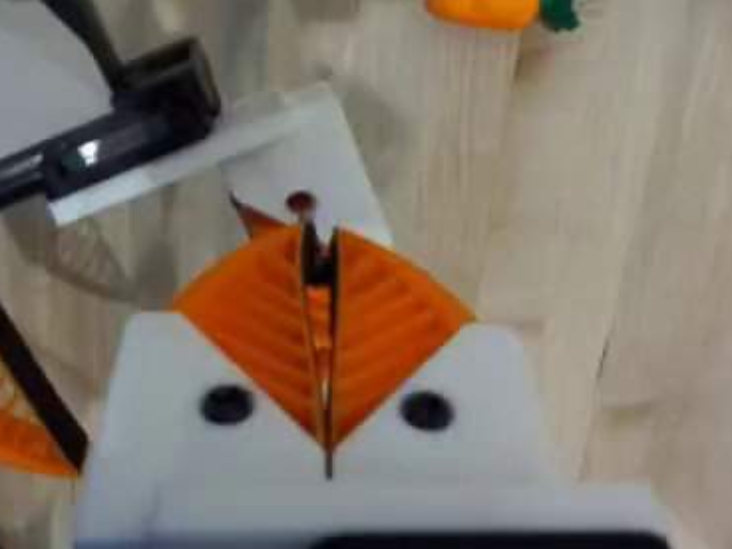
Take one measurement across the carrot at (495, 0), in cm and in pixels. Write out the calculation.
Physical size ≈ 7.3 cm
Edge pixels: (426, 0), (573, 0)
Size in pixels = 573 − 426 = 147 px
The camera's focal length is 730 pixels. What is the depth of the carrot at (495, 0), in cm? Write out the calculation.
Depth = focal length × physical size ÷ size in pixels = 730 × 7.3 ÷ 147 = 36.3 cm
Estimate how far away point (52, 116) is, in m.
0.18
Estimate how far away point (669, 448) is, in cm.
49.9
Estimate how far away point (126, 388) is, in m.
0.14
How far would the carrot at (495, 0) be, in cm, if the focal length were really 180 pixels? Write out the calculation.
Depth = focal length × physical size ÷ size in pixels = 180 × 7.3 ÷ 147 = 8.9 cm
